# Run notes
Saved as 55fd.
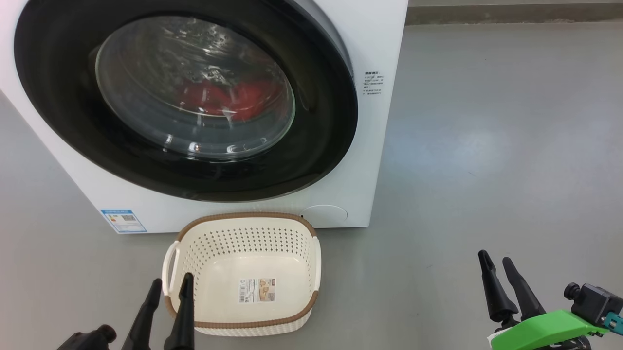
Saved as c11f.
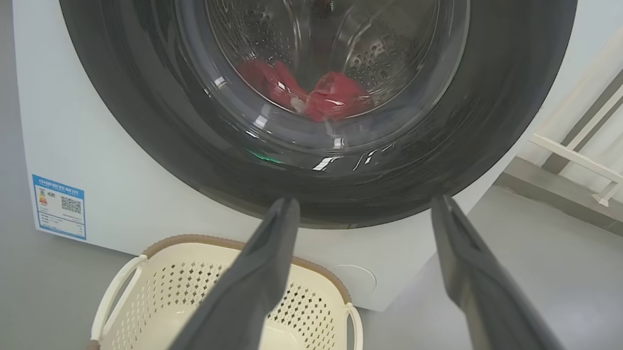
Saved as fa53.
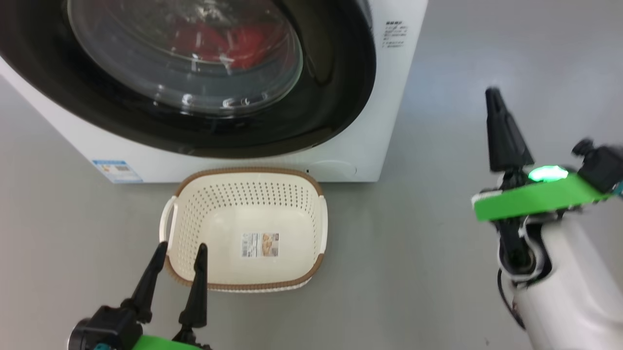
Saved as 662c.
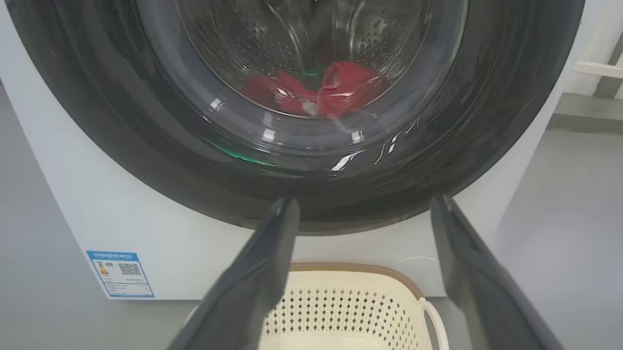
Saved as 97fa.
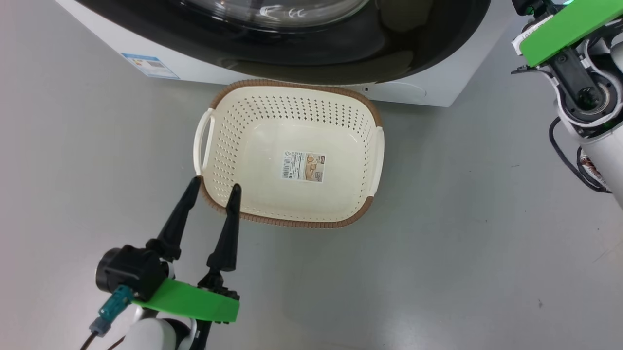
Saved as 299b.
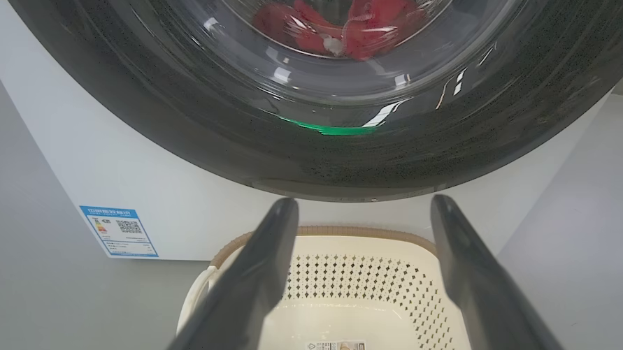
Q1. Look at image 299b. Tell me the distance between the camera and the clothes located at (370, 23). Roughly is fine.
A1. ~349mm

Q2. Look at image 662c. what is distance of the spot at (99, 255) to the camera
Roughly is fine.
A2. ~533mm

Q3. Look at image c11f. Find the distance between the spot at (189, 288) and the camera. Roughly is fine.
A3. ~564mm

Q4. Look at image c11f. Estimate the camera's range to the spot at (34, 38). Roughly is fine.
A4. ~382mm

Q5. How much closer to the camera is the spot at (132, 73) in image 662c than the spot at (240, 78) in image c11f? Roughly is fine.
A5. 107mm

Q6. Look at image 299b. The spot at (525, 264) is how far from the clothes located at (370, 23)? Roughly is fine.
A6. ~507mm

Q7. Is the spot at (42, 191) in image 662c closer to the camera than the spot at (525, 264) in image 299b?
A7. No

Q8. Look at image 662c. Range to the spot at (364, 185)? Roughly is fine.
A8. ~385mm

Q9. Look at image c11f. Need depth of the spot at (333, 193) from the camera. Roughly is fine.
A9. ~425mm

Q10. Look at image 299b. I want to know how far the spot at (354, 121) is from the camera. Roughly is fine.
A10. ~321mm

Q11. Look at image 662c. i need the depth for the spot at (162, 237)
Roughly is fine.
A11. ~501mm

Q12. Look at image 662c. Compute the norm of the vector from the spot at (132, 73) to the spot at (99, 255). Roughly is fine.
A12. ~316mm

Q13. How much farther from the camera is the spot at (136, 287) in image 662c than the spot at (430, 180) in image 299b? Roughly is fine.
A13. 252mm

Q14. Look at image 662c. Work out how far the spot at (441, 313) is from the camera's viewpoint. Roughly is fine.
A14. ~587mm

